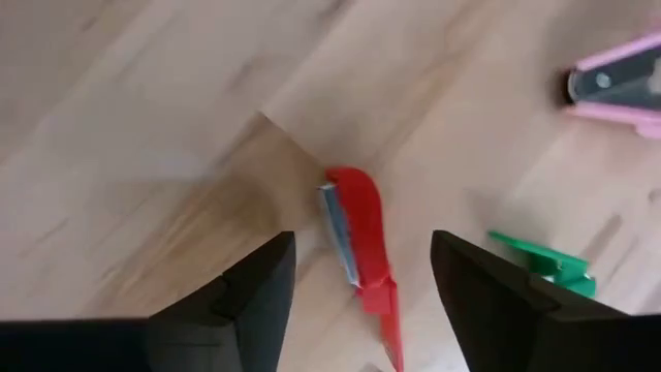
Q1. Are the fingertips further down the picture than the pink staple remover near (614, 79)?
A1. yes

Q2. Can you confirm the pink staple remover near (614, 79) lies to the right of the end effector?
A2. yes

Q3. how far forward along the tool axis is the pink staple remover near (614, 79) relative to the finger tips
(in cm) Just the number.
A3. 3.5

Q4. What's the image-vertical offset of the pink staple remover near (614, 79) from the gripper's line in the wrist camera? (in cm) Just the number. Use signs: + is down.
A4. -5.0

